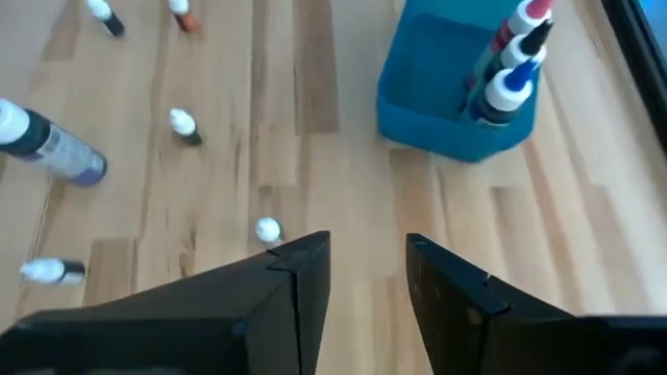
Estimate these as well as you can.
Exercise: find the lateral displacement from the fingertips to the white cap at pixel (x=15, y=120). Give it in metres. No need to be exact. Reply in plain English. Roughly 0.23 m to the left.
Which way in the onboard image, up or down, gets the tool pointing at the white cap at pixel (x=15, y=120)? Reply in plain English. The answer is up.
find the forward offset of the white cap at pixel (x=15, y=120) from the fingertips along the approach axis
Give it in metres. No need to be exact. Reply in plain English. About 0.13 m.
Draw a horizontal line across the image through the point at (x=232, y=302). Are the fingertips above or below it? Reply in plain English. The fingertips appear above the point at (x=232, y=302) in the image.
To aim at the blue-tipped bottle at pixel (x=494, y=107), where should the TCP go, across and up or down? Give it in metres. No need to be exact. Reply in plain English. Roughly 0.10 m to the right and 0.02 m up.
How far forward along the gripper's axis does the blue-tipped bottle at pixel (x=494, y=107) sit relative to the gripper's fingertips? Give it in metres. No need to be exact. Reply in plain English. 0.16 m forward.
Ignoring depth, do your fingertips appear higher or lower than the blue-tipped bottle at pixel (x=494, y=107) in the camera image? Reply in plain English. In the camera image, the fingertips appear lower than the blue-tipped bottle at pixel (x=494, y=107).
